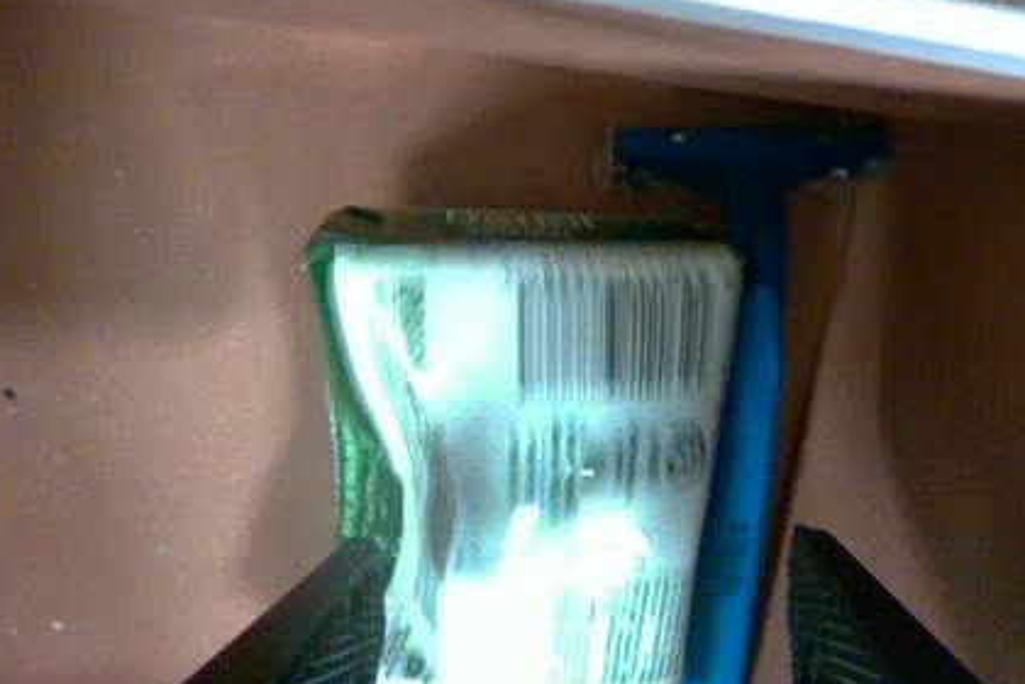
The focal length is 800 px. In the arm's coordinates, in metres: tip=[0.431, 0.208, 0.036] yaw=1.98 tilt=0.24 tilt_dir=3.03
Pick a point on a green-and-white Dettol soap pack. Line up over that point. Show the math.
Green-and-white Dettol soap pack: at (528, 328)
Spot straight below the gripper: (546, 536)
Gap right in the image ≈ -0.002 m
Gap up in the image ≈ 0.028 m
Image right, in the arm's axes = (cos(yaw), sin(yaw)) = (cos(1.98), sin(1.98)) = (-0.398, 0.917)
Image up, in the arm's axes = (-sin(yaw), cos(yaw)) = (-0.917, -0.398)
Move = gap right × image right + gap up × image up = -0.002 × (-0.398, 0.917) + 0.028 × (-0.917, -0.398) = (-0.025, -0.013) m
New position = tip + move = (0.431, 0.208) + (-0.025, -0.013) = (0.406, 0.195) m
Distance to move = √((-0.025)² + (-0.013)²) = 0.028 m
Lined up already (within 0.02 m)? 0.028 ≥ 0.02, so no
